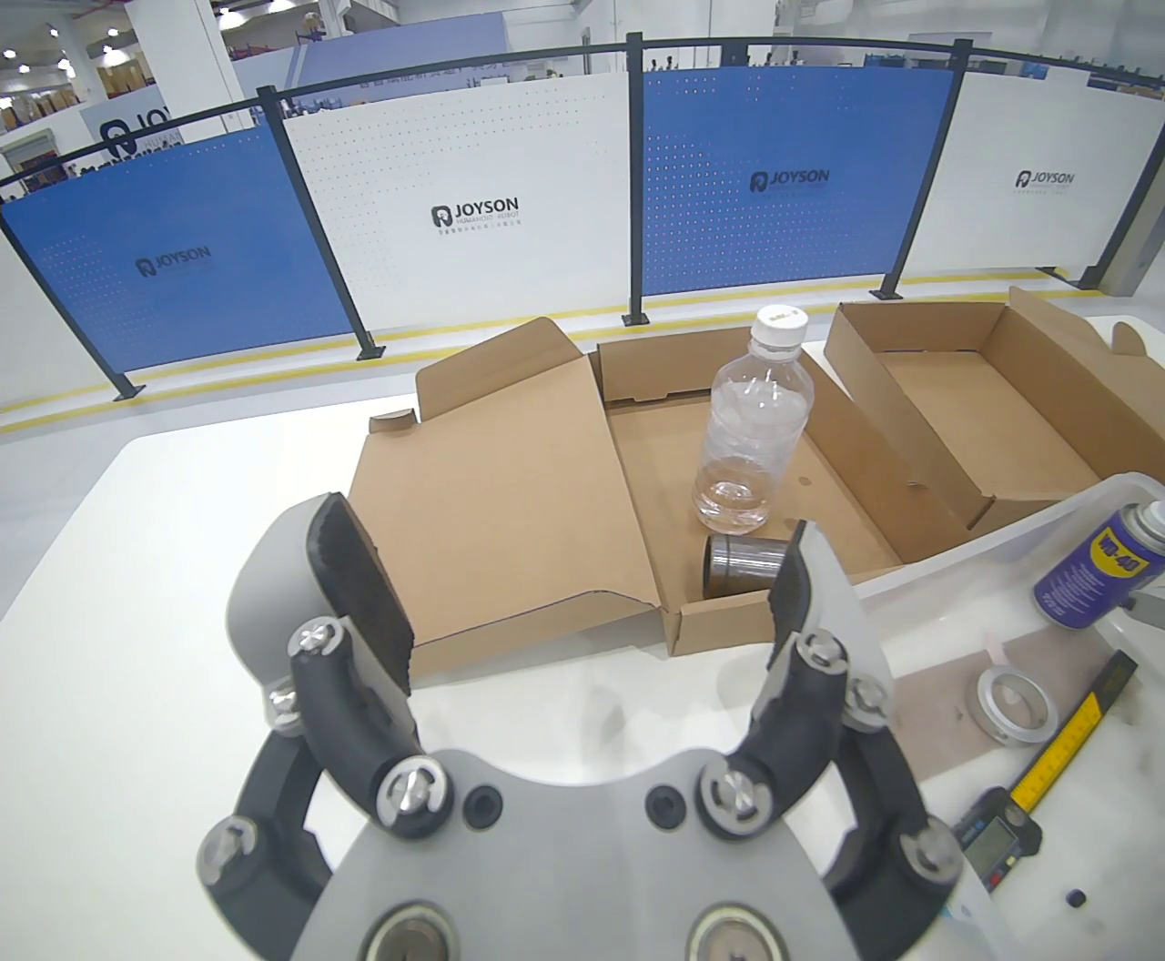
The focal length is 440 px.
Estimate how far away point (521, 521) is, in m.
0.345
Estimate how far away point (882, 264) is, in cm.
220.8
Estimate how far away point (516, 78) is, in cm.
165.3
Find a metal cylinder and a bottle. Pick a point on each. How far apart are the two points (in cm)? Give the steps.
Metal cylinder: at (738, 565), depth ≈ 29.6 cm
Bottle: at (762, 395), depth ≈ 27.8 cm
Difference across the image ≈ 11.2 cm
Depth difference = 29.6 - 27.8 = 1.8 cm
Total distance = √(difference across the image² + depth difference²) = √(11.2² + 1.8²) = 11.3 cm
